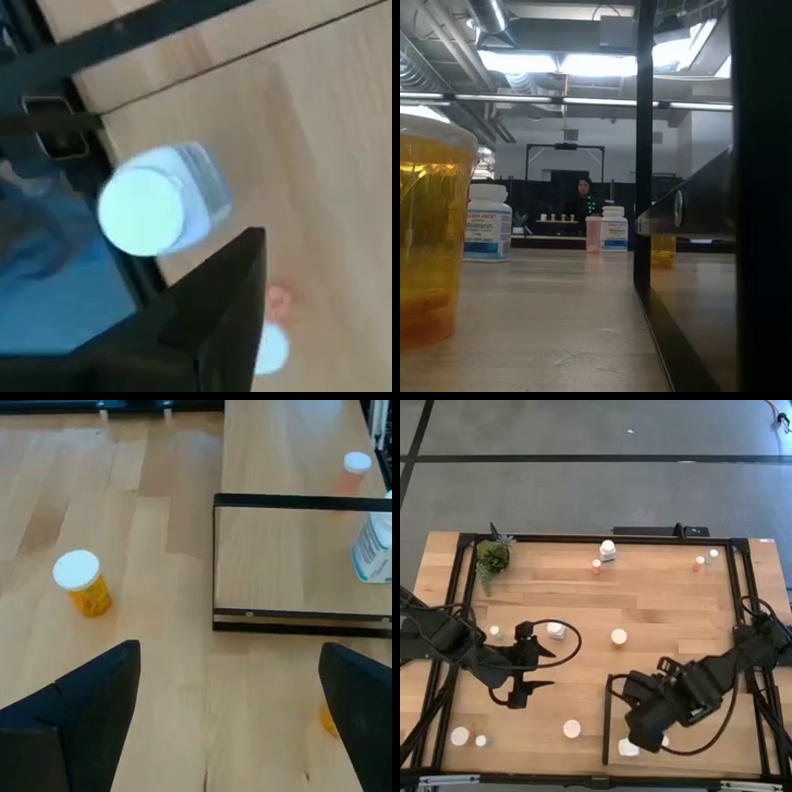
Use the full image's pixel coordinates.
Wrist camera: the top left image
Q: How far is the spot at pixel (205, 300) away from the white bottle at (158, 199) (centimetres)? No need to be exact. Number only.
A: 15
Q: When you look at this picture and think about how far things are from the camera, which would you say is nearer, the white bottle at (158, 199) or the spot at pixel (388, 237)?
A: white bottle at (158, 199)
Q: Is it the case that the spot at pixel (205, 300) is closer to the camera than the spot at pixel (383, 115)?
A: yes
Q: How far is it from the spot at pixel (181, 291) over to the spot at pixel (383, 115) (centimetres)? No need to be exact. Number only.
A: 22
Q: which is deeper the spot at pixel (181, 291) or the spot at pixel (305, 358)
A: spot at pixel (305, 358)
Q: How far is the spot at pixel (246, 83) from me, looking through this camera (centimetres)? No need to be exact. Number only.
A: 28
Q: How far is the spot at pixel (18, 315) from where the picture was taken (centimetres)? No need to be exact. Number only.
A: 136
